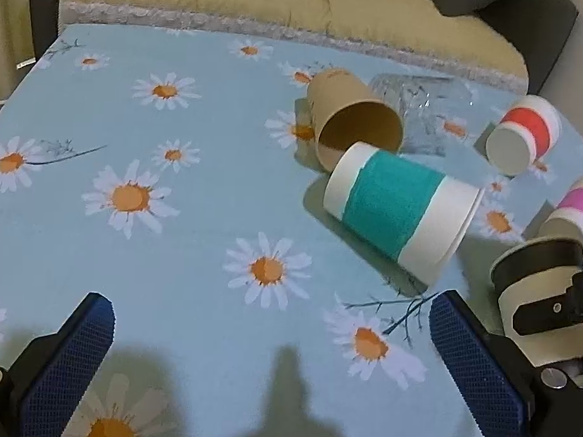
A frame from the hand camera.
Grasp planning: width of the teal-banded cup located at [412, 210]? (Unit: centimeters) Around 5.9 cm
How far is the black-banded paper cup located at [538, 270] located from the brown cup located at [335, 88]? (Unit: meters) Around 0.202 m
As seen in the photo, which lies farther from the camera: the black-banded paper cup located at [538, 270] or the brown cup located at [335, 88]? The brown cup
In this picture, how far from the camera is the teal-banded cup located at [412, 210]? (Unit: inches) Around 8.6 in
